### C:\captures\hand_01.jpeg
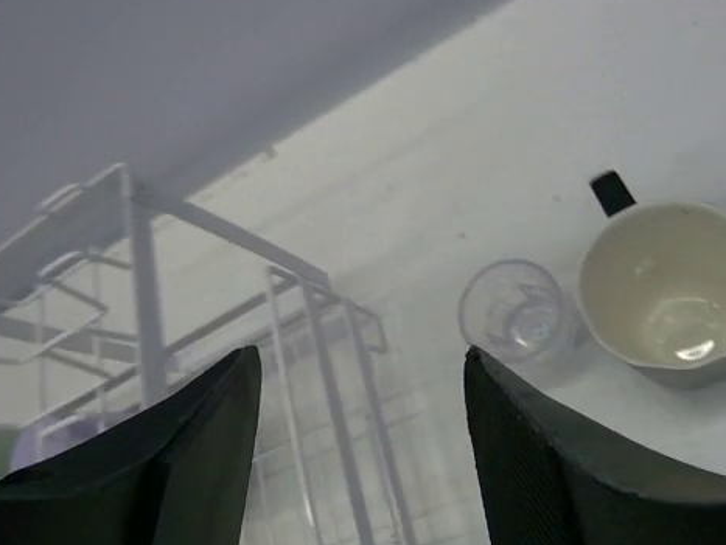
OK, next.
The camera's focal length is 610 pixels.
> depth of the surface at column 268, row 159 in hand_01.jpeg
In camera coordinates, the surface at column 268, row 159 in hand_01.jpeg has a depth of 0.610m.
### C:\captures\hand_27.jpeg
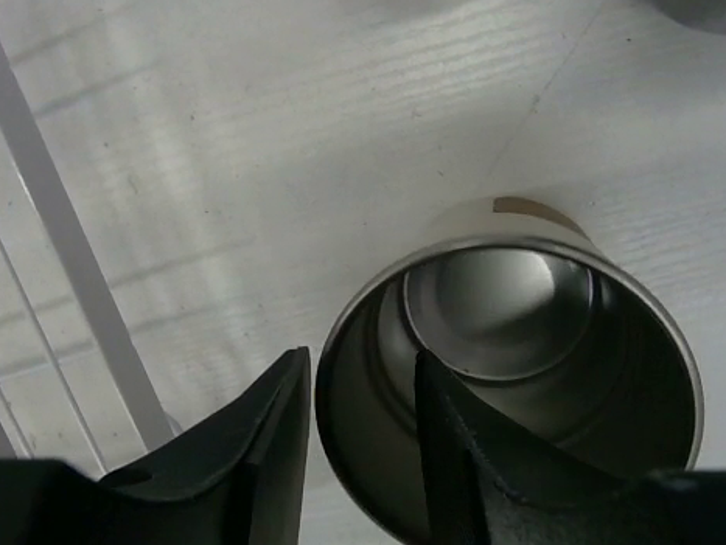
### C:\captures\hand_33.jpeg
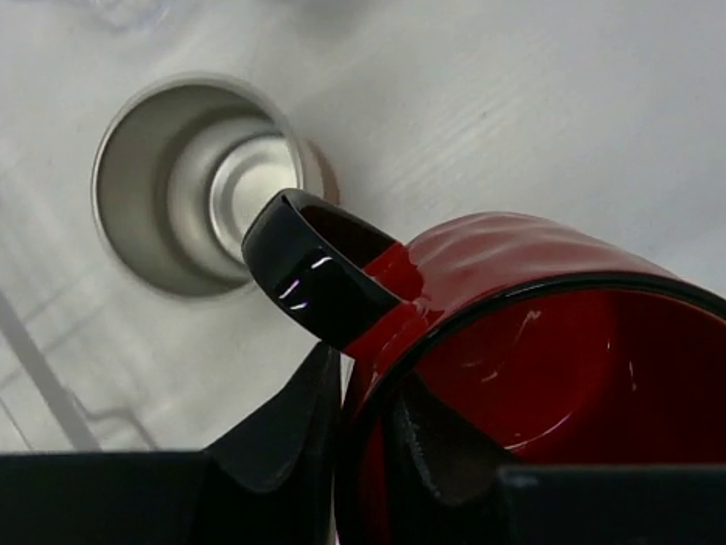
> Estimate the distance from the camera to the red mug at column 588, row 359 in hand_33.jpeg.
The red mug at column 588, row 359 in hand_33.jpeg lies at roughly 0.164m from the camera.
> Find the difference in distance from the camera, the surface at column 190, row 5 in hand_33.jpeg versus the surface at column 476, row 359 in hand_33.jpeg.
The range offset of the surface at column 190, row 5 in hand_33.jpeg beyond the surface at column 476, row 359 in hand_33.jpeg is 0.120m.
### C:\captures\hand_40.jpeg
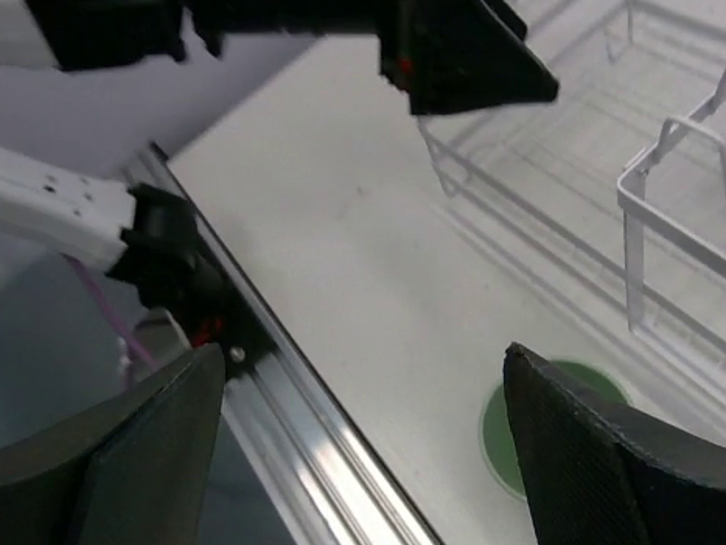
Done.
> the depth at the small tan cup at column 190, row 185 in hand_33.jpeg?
The depth of the small tan cup at column 190, row 185 in hand_33.jpeg is 0.267m.
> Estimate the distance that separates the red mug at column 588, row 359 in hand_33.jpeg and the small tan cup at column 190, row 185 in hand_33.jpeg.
Between the red mug at column 588, row 359 in hand_33.jpeg and the small tan cup at column 190, row 185 in hand_33.jpeg, the distance is 0.182m.
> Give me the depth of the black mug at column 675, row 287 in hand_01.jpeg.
The range from the camera to the black mug at column 675, row 287 in hand_01.jpeg is 0.340m.
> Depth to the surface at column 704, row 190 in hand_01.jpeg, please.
The surface at column 704, row 190 in hand_01.jpeg sits 0.386m from the camera.
